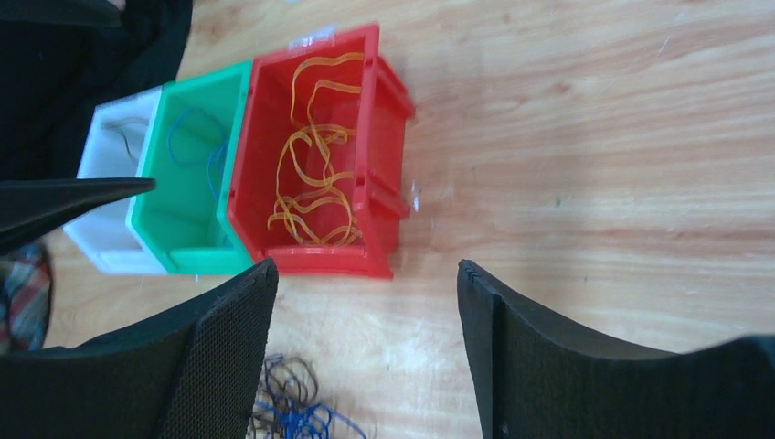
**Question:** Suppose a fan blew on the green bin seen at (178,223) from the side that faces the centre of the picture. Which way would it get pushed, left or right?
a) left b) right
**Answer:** a

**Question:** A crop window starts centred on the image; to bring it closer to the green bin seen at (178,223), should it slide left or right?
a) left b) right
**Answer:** a

